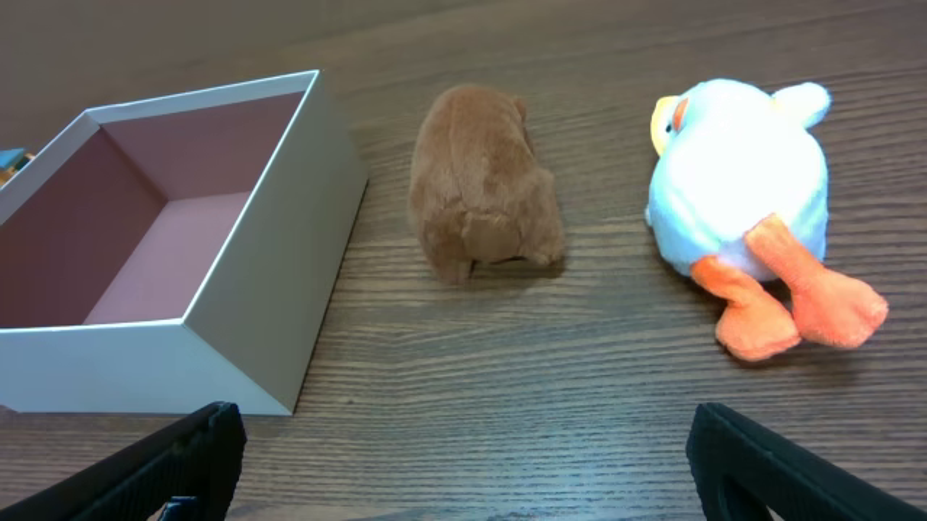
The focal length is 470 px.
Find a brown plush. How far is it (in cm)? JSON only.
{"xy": [481, 180], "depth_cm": 23.1}
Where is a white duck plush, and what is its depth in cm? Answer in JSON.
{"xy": [746, 190], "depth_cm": 20.7}
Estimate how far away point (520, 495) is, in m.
0.200
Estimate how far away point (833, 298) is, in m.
0.186
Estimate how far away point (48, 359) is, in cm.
21.7
